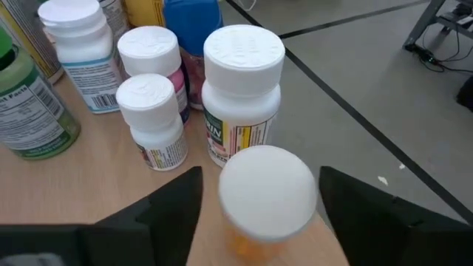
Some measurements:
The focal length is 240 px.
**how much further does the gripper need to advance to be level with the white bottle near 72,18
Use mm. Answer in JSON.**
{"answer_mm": 80}

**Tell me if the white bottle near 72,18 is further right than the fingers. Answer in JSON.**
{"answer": false}

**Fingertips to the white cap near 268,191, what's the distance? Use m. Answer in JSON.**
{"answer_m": 0.008}

